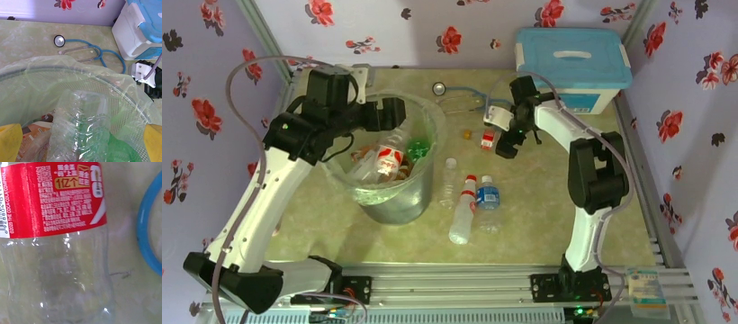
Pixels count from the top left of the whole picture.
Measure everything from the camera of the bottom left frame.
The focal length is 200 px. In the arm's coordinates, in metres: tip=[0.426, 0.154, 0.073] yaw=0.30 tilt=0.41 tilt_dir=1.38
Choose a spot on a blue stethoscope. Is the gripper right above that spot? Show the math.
Blue stethoscope: at (161, 268)
Going straight down, the gripper lands at: (78, 302)
Gap right in the image ≈ 0.080 m
Gap up in the image ≈ -0.006 m (as if seen from straight overhead; perspective puts the point's pixel above the landing spot)
Image right, in the arm's axes = (cos(yaw), sin(yaw)) = (cos(0.30), sin(0.30)) = (0.955, 0.296)
Image up, in the arm's axes = (-sin(yaw), cos(yaw)) = (-0.296, 0.955)
Move = gap right × image right + gap up × image up = 0.080 × (0.955, 0.296) + (-0.006) × (-0.296, 0.955) = (0.078, 0.018) m
Goal = tip + move = (0.426, 0.154) + (0.078, 0.018) = (0.504, 0.172) m
Distance to move = √(0.078² + 0.018²) = 0.080 m
Lined up (within 0.02 m)? 0.080 ≥ 0.02, so no
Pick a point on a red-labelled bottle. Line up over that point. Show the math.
Red-labelled bottle: at (50, 251)
Going straight down, the gripper lands at: (78, 302)
Gap right in the image ≈ -0.013 m
Gap up in the image ≈ 0.027 m
Image right, in the arm's axes = (cos(yaw), sin(yaw)) = (cos(0.30), sin(0.30)) = (0.955, 0.296)
Image up, in the arm's axes = (-sin(yaw), cos(yaw)) = (-0.296, 0.955)
Move = gap right × image right + gap up × image up = -0.013 × (0.955, 0.296) + 0.027 × (-0.296, 0.955) = (-0.020, 0.022) m
Goal = tip + move = (0.426, 0.154) + (-0.020, 0.022) = (0.406, 0.176) m
Distance to move = √((-0.020)² + 0.022²) = 0.030 m
Lined up before the move (within 0.02 m)? 0.030 ≥ 0.02, so no
